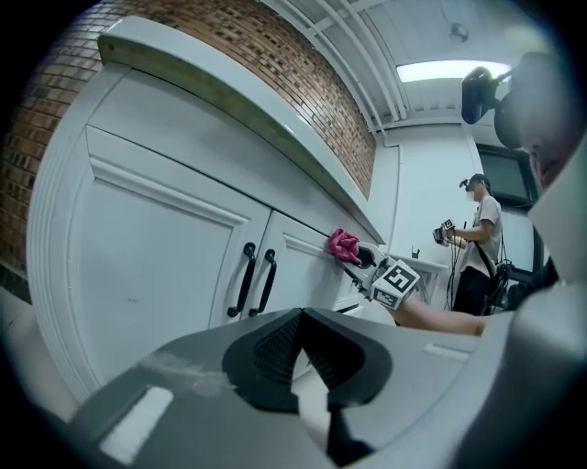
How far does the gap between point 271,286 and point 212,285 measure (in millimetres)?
87

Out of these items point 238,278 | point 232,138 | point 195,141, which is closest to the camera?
point 195,141

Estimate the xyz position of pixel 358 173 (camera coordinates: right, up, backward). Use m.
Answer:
(0.684, 0.701, -1.399)

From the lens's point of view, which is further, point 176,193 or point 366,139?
point 366,139

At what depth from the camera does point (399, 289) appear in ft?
0.733

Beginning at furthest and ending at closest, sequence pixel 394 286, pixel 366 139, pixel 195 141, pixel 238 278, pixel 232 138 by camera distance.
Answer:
pixel 366 139
pixel 394 286
pixel 238 278
pixel 232 138
pixel 195 141

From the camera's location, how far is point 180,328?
140mm

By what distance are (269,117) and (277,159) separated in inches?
2.72

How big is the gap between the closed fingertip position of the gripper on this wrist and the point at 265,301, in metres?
0.123

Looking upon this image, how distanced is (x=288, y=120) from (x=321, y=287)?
363 mm

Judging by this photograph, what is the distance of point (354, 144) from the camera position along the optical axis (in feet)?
4.187

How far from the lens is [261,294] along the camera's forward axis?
0.223 m

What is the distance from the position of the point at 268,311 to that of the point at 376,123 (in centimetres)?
270.0

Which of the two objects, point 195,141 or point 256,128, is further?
point 256,128

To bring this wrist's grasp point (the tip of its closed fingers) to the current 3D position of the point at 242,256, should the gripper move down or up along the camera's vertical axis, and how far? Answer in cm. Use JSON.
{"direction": "up", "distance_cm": 2.4}

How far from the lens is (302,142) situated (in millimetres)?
182

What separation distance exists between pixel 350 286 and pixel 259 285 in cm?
39.8

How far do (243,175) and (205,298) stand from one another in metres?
0.182

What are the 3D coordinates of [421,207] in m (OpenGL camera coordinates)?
(1.422, 0.329, -1.254)

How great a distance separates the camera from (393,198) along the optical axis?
147.7 cm

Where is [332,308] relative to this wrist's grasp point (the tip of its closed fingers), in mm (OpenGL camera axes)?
(108, -183, -306)

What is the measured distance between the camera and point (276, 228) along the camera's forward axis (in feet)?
0.752

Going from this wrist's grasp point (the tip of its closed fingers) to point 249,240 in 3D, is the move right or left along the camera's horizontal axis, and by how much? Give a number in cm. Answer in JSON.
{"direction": "left", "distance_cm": 8.0}

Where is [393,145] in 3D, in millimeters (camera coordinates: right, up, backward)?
(1439, 1355, -1589)

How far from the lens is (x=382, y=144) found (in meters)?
1.710

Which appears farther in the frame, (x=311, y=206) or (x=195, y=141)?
(x=311, y=206)

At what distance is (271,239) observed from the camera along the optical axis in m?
0.224
